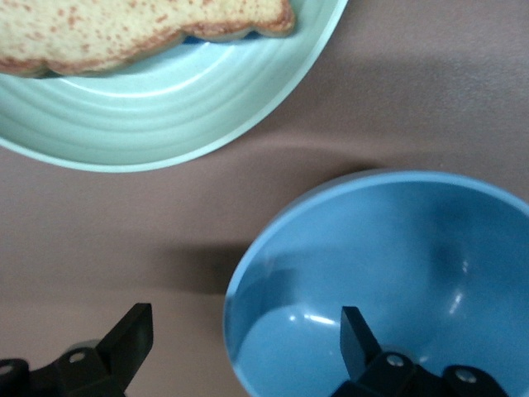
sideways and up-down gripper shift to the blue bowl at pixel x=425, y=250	90 mm right; 38 mm up
